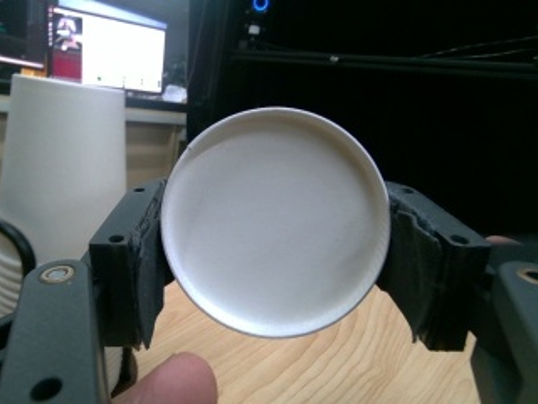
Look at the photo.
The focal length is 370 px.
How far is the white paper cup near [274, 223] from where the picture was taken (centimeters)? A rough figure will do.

10 cm

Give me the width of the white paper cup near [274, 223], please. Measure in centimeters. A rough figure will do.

6 cm

